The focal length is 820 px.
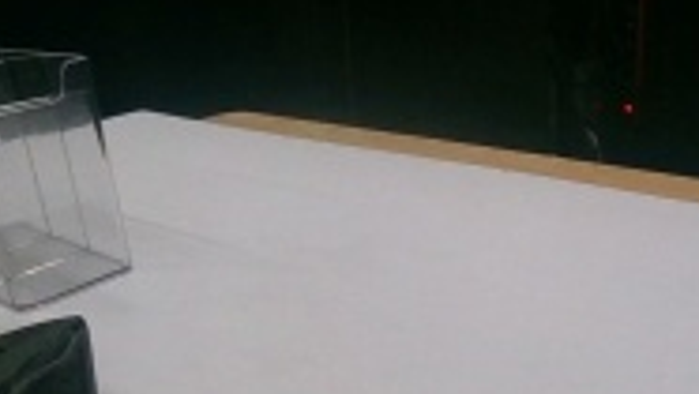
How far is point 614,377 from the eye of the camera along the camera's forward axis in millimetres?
268

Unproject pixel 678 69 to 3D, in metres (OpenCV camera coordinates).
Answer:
(0.822, -0.318, 2.029)

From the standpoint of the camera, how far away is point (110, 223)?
0.398 metres

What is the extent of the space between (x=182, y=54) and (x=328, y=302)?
131.1 cm

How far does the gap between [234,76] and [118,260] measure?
1.307m

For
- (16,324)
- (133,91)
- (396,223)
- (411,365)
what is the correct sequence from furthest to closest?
(133,91)
(396,223)
(16,324)
(411,365)

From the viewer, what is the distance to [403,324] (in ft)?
1.055

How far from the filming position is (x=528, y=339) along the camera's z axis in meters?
0.300

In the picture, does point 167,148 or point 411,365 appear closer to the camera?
point 411,365

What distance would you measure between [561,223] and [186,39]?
1282 millimetres

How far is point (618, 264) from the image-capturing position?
356mm

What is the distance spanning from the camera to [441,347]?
11.82 inches

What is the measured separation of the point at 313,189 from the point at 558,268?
18.9cm

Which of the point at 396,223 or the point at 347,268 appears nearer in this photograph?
the point at 347,268

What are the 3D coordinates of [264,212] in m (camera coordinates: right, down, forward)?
(-0.047, 0.010, 0.472)

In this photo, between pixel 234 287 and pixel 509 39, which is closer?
pixel 234 287

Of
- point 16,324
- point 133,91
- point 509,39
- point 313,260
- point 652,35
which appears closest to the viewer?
point 16,324

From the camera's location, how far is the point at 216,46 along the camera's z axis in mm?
1640

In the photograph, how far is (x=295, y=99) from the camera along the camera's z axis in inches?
66.77

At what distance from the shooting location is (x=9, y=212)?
1.213 feet

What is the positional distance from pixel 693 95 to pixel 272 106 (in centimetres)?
103.0

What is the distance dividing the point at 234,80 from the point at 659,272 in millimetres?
1405

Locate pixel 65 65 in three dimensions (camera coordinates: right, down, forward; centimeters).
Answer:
(-12.4, -5.7, 37.9)
